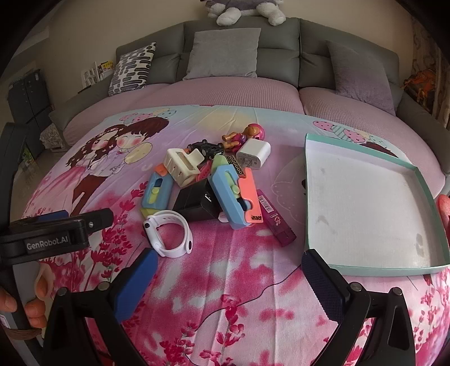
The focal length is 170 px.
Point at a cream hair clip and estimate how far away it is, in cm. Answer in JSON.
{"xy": [182, 166], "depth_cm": 22.4}
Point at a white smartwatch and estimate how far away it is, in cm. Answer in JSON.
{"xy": [168, 236], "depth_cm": 19.3}
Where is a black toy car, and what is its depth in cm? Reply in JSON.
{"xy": [205, 148], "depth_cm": 26.4}
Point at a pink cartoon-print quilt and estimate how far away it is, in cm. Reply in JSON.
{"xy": [225, 267], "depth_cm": 16.4}
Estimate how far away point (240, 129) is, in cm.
34.2
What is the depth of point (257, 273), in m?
0.159
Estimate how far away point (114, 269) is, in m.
0.160
